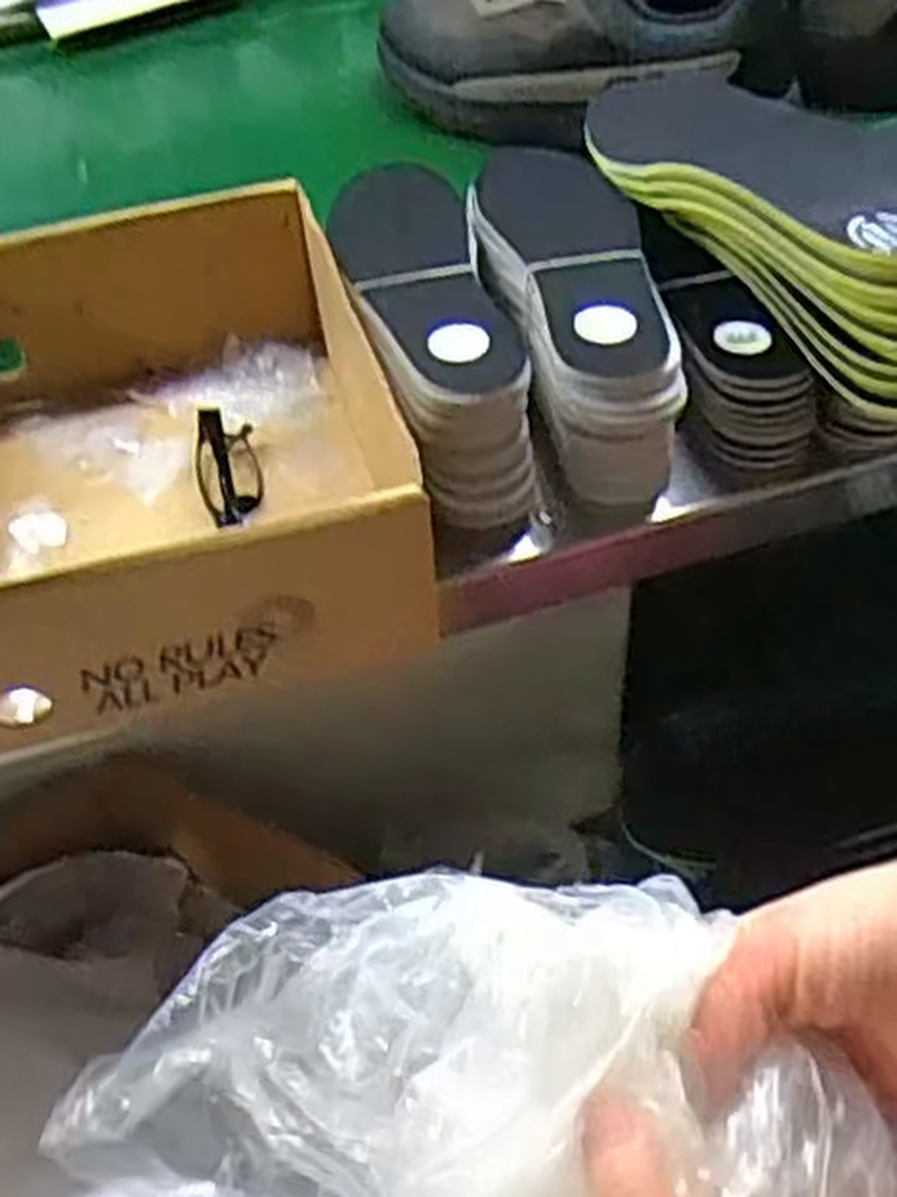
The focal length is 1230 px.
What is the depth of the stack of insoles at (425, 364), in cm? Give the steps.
Edge pixels: (374, 166), (513, 545)
Real span ≈ 20.7 cm
Apparent span = sqrt((513 - 374)^2 + (545 - 166)^2) = 404 px
Distance from the camera = focal length * real span / apparent span = 1230 * 20.7 / 404 = 63.0 cm
